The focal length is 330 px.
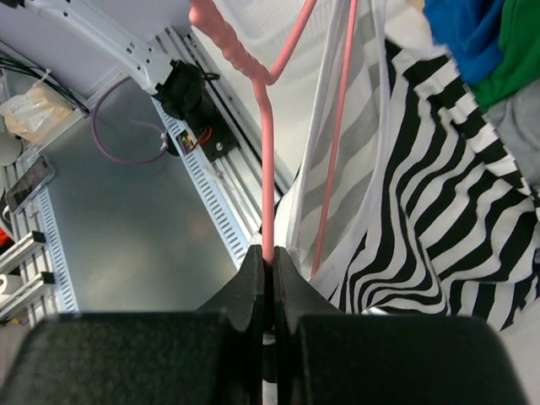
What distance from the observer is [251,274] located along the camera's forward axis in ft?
0.34

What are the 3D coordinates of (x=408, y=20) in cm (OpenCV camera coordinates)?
(24.6, -33.7, 59.4)

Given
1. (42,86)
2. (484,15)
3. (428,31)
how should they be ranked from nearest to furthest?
(484,15) < (428,31) < (42,86)

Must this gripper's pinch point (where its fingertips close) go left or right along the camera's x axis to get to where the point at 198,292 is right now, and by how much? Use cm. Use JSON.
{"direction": "left", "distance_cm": 13.1}

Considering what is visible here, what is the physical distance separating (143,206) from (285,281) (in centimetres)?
64.8

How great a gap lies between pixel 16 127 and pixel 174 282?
0.60m

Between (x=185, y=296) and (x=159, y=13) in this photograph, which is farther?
(x=159, y=13)

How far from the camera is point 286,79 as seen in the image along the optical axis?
0.65 m

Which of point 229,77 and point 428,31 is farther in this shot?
point 229,77

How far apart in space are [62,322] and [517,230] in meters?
0.50

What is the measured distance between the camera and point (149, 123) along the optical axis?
2.430 ft

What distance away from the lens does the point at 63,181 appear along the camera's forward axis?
786 millimetres

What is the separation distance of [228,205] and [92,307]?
0.35 meters

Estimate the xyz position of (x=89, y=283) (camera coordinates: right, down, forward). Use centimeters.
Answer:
(-38.0, 16.0, 67.5)

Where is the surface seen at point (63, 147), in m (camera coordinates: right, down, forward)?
(-0.527, -0.148, 0.821)

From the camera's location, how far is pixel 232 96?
2.249 feet

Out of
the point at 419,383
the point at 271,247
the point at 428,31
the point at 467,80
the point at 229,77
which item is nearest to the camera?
the point at 419,383

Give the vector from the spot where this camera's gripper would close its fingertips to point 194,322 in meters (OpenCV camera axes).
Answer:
(-0.006, -0.008, -0.116)

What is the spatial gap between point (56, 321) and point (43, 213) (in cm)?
91.2

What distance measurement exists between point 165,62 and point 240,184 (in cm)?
24.1

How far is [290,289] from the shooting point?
3.57 inches

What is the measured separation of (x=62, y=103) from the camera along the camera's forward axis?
808mm

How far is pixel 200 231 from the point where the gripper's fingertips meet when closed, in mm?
491

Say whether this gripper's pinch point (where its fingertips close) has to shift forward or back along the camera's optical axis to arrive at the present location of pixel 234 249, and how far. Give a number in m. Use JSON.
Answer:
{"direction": "forward", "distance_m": 0.435}

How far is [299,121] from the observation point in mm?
612

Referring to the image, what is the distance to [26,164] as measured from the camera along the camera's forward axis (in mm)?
850
